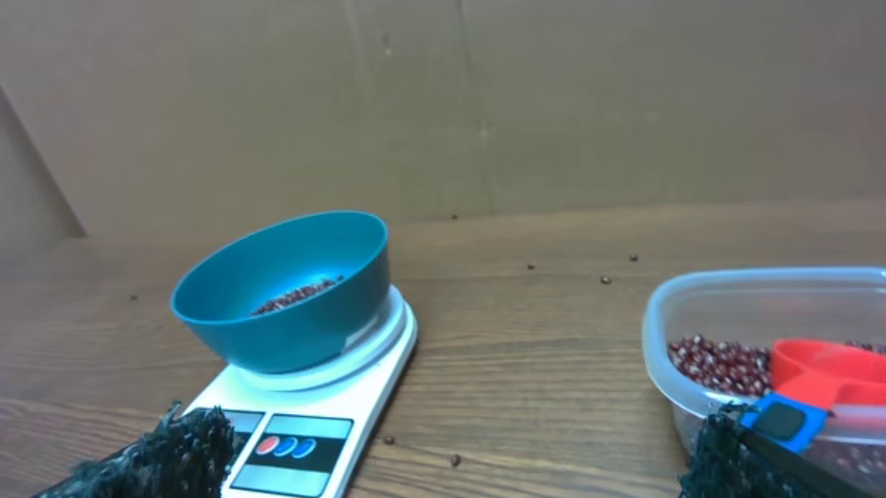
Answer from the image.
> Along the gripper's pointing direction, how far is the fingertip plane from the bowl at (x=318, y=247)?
Along the gripper's pointing direction, the bowl at (x=318, y=247) lies ahead of the fingertips by 34.2 cm.
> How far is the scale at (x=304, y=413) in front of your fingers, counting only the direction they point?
Ignoring sideways offset, the scale at (x=304, y=413) is ahead of the fingertips along the approach axis by 18.7 cm.
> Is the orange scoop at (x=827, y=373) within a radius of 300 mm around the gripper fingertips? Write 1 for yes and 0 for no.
1
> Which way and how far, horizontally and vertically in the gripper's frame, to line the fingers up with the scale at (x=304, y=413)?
To center the scale at (x=304, y=413) on the tool axis, the gripper moves 11.5 cm left and 16.4 cm down.
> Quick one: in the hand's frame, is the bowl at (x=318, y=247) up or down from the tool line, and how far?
The up/down move of the end effector in its own frame that lines it up with the bowl at (x=318, y=247) is 10.3 cm down.
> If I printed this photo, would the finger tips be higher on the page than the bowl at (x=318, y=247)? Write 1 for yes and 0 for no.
0.
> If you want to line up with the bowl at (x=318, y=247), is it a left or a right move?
To reach the bowl at (x=318, y=247), the hand has to go left.
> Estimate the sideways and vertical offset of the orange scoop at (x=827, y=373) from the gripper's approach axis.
To line the gripper up with the orange scoop at (x=827, y=373) in its own frame, it should move 16.9 cm right and 6.9 cm down.
